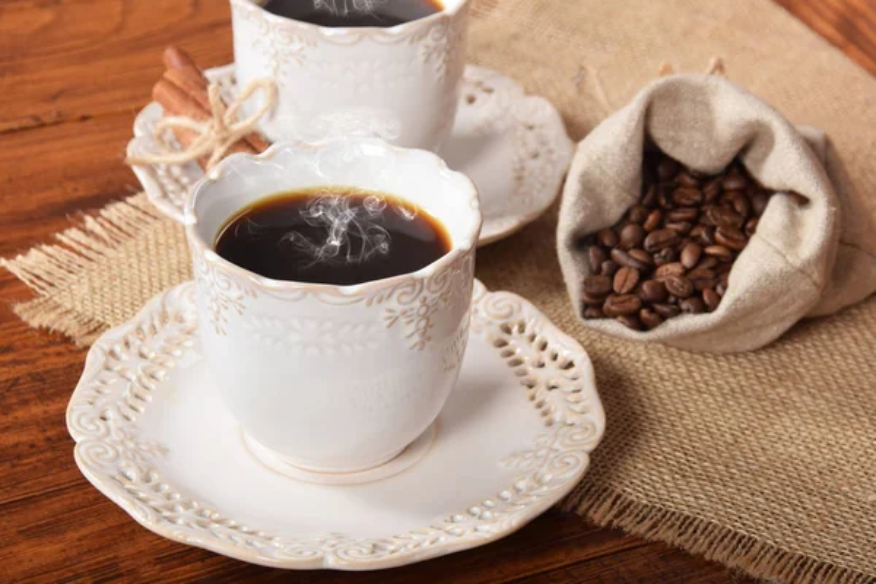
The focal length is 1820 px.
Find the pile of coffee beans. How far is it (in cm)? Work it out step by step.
Position in the image: (672, 244)
Edge pixels: (584, 317), (748, 174)
Size in pixels = √((748 - 584)² + (317 - 174)²) = 218 px
True size ≈ 7.1 cm
Depth = focal length · true size / size in pixels = 1820 · 7.1 / 218 = 59.3 cm
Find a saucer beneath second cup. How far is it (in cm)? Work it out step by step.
Position in the image: (473, 148)
Edge pixels: (132, 152), (570, 152)
Size in pixels = 570 - 132 = 438 px
True size ≈ 15.9 cm
Depth = focal length · true size / size in pixels = 1820 · 15.9 / 438 = 66.1 cm
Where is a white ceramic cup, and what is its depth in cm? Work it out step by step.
Position in the image: (329, 332)
Edge pixels: (335, 142), (335, 469)
Size in pixels = 469 - 142 = 327 px
True size ≈ 8.8 cm
Depth = focal length · true size / size in pixels = 1820 · 8.8 / 327 = 49.0 cm
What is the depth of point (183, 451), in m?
0.515
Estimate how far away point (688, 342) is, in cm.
58.8
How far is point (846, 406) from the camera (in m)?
0.572
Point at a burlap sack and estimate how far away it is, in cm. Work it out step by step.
Position in the image: (710, 148)
Edge pixels: (608, 118), (835, 308)
Size in pixels = √((835 - 608)² + (308 - 118)²) = 296 px
True size ≈ 9.6 cm
Depth = focal length · true size / size in pixels = 1820 · 9.6 / 296 = 59.0 cm
